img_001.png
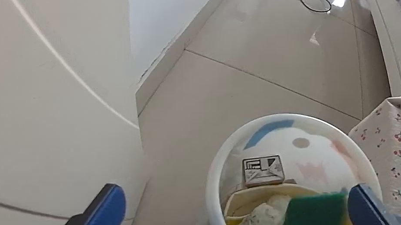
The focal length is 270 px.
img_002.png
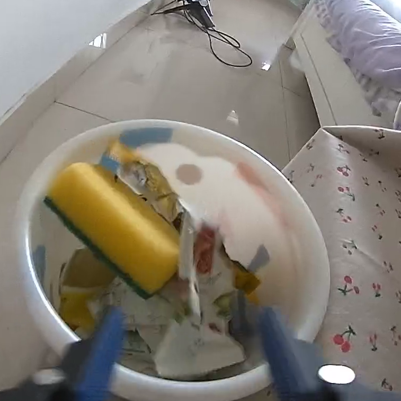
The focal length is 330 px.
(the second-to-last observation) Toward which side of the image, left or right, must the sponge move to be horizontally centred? left
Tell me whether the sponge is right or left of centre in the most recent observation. left
